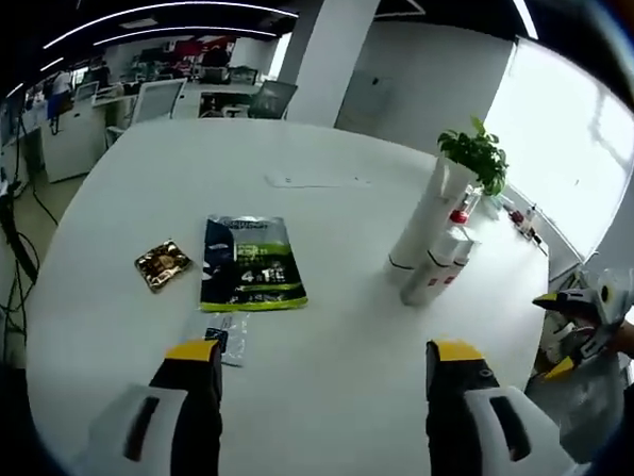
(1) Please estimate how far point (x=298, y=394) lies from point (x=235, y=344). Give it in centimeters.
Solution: approx. 7.5 cm
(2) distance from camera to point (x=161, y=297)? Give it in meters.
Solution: approx. 0.195 m
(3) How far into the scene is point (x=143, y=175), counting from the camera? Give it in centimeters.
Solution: approx. 35.1 cm
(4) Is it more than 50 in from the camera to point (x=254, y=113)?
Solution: yep
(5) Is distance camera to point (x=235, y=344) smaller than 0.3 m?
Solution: yep
